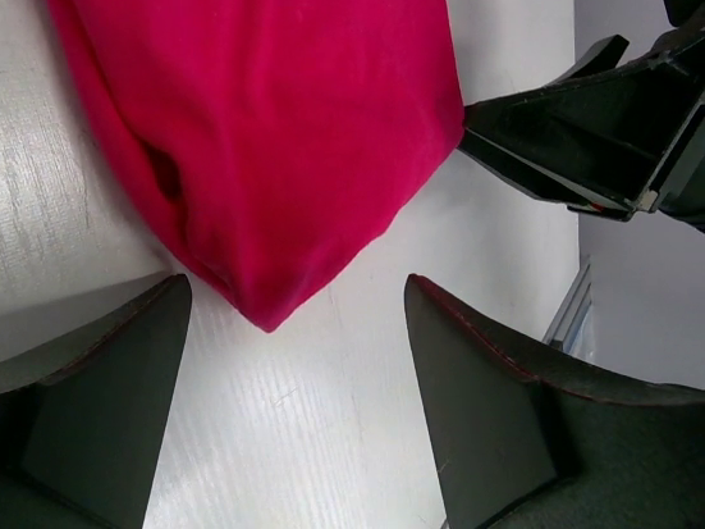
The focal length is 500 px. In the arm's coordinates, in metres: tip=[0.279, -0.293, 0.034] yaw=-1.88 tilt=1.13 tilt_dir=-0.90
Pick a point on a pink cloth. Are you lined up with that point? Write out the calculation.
Pink cloth: pixel (262, 60)
Spot straight below the gripper: (293, 287)
Error right in the image: about 0.002 m
Error up in the image: about 0.070 m
Image right, in the arm's axes = (cos(yaw), sin(yaw)) = (cos(-1.88), sin(-1.88)) = (-0.304, -0.953)
Image up, in the arm's axes = (-sin(yaw), cos(yaw)) = (0.953, -0.304)
Move = error right * image right + error up * image up = 0.002 * (-0.304, -0.953) + 0.070 * (0.953, -0.304) = (0.066, -0.023) m
Goal = tip + move = (0.279, -0.293) + (0.066, -0.023) = (0.345, -0.316) m
Length of the move = sqrt(0.066^2 + (-0.023)^2) = 0.070 m
Lined up (within 0.02 m)? 0.070 >= 0.02, so no
